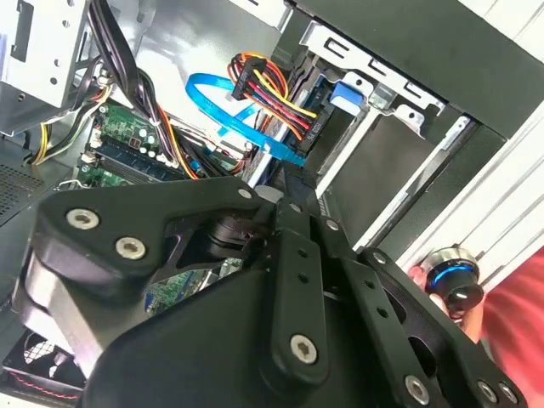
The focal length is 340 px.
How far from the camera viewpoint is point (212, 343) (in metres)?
0.063

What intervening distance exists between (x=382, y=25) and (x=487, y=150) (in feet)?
0.290

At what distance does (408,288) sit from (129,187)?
0.289 feet

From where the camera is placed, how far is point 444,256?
1.376 ft

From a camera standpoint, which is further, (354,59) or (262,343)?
(354,59)

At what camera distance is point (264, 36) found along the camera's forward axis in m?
0.311

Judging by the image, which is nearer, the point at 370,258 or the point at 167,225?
the point at 167,225

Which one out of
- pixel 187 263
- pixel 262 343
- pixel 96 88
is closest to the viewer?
pixel 262 343

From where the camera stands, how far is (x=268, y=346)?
0.061 m

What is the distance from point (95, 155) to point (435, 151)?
308 mm

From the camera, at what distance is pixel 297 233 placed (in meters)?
0.099

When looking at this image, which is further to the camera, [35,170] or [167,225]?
[35,170]

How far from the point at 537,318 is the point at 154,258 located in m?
0.671

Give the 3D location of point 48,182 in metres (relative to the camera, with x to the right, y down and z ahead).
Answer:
(-0.223, -0.020, 0.336)

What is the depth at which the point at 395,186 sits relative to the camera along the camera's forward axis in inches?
9.34

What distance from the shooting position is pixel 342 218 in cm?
30.6

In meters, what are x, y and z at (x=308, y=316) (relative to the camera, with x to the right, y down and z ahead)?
(0.008, 0.024, 0.070)

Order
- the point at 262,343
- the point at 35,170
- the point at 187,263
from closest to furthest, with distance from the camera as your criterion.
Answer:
1. the point at 262,343
2. the point at 187,263
3. the point at 35,170

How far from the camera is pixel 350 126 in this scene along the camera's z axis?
7.68 inches

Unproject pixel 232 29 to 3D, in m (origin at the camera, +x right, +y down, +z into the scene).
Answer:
(-0.035, -0.159, 0.308)

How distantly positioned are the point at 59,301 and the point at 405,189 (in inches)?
7.14

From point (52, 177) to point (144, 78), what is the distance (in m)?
0.165

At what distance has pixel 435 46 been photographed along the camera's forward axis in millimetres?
156
